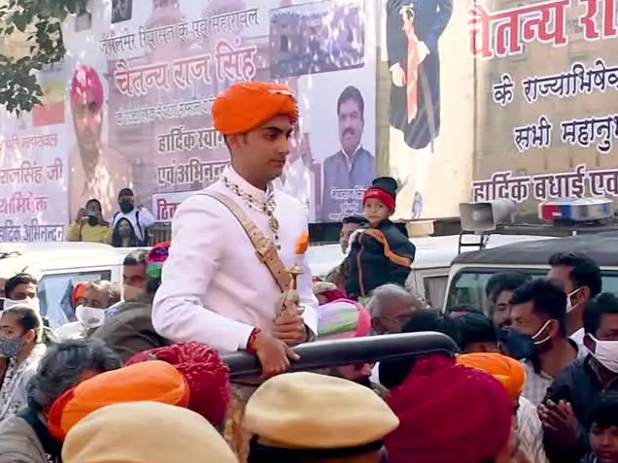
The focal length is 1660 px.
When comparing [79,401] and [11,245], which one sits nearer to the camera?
[79,401]

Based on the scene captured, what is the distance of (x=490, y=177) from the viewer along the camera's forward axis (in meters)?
15.8

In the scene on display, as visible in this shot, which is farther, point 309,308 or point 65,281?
point 65,281

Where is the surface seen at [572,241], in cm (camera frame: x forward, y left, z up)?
(937, -148, -6)

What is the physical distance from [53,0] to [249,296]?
1932 centimetres

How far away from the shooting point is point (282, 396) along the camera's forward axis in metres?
3.23

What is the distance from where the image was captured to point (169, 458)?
2.79 meters

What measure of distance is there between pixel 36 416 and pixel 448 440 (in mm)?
1869

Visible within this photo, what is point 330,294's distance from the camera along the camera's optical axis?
641 cm

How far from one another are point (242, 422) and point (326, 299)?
9.08 feet

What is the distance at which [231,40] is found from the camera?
19186 mm

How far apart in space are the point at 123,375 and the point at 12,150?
850 inches

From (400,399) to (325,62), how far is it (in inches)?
555

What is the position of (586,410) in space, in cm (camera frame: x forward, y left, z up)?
(625, -104, -67)

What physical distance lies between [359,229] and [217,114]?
602cm

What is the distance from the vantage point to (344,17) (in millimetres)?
17475

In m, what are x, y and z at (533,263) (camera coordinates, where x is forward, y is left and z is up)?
(9.15, -1.23, -0.18)

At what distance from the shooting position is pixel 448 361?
3.90 m

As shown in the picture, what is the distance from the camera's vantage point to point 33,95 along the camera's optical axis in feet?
78.3

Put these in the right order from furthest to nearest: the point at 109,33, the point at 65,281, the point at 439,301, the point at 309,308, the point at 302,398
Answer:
the point at 109,33 → the point at 65,281 → the point at 439,301 → the point at 309,308 → the point at 302,398

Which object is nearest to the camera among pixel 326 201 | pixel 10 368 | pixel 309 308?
pixel 309 308

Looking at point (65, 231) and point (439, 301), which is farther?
point (65, 231)

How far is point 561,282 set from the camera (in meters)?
7.73
